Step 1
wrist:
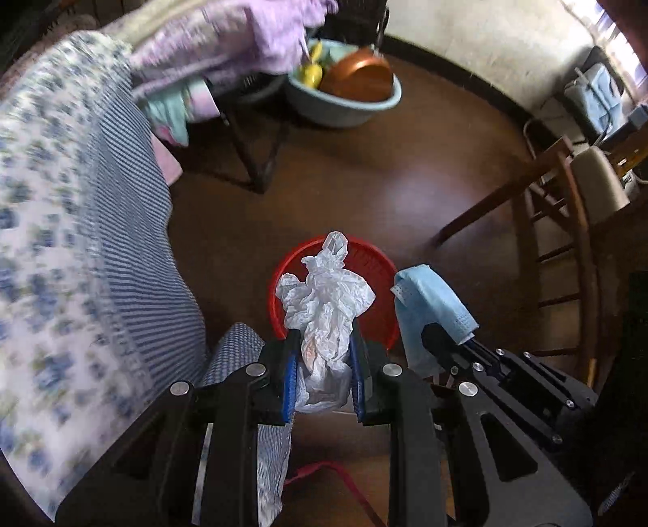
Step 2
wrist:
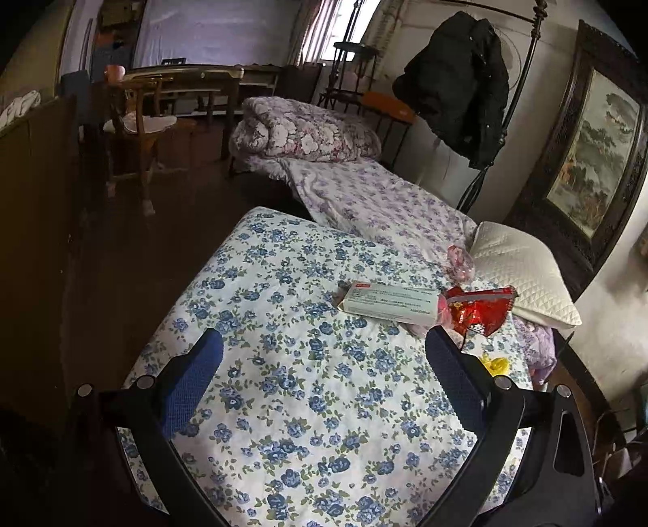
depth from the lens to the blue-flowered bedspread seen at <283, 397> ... 19.1cm
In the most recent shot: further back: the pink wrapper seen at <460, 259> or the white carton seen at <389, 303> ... the pink wrapper
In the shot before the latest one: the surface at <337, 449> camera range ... 44.8cm
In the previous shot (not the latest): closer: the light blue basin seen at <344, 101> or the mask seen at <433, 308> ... the mask
